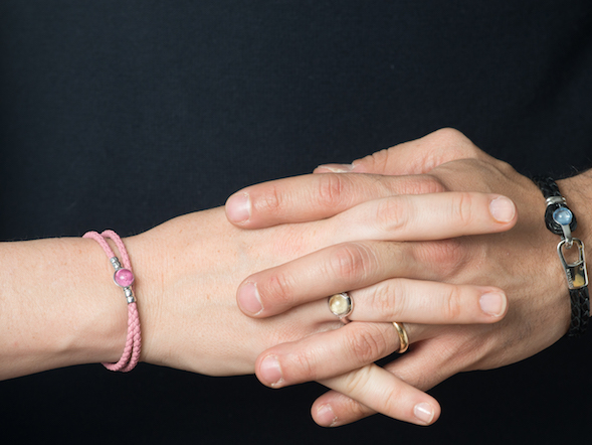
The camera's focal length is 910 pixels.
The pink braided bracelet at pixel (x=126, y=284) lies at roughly 36 centimeters from the camera.
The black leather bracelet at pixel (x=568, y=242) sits 38 centimeters from the camera.
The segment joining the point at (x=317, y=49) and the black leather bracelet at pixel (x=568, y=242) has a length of 17 centimeters.
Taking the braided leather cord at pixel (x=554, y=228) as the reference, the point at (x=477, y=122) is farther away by 9 centimeters.
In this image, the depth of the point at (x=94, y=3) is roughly 44 centimeters.
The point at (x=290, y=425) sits 45 centimeters from the camera.
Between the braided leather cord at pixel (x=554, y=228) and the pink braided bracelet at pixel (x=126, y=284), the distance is 18 centimeters.
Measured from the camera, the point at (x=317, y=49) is 46 centimeters away.
